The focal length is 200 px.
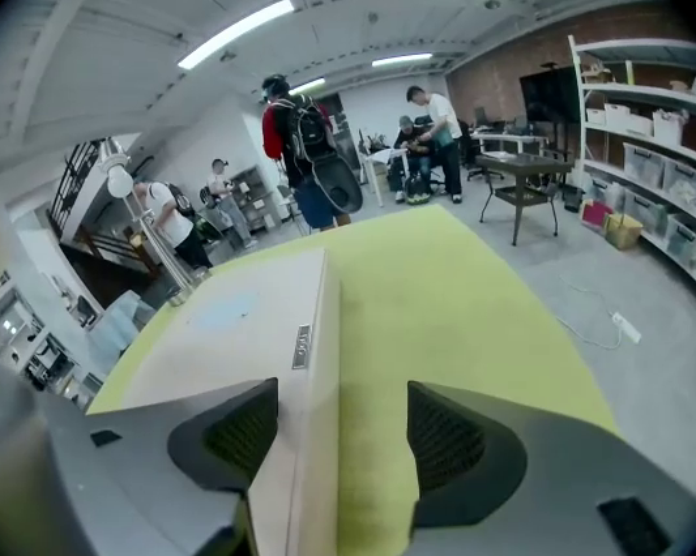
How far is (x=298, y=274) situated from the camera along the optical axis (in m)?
0.222

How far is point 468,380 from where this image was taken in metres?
0.132

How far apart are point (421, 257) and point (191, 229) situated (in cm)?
222.3

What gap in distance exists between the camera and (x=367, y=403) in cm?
14.2

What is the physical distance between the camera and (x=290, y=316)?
0.168 meters

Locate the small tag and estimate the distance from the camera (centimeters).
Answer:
[300, 345], 14.0 centimeters

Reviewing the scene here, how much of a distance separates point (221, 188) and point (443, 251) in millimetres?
3660

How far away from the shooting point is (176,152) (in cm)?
286.5

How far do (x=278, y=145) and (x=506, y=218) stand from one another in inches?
89.02

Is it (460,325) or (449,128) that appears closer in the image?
(460,325)

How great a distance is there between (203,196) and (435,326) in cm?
400.8

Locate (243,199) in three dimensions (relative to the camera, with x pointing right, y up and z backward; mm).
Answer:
(-2082, 1611, -3527)

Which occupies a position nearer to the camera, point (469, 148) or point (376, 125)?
point (469, 148)

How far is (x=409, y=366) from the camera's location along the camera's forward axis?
159 millimetres

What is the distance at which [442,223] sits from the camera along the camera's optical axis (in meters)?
0.353

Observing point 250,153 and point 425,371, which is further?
point 250,153

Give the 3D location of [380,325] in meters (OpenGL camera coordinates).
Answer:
(0.035, -0.051, -0.206)

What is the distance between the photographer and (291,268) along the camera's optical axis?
240mm
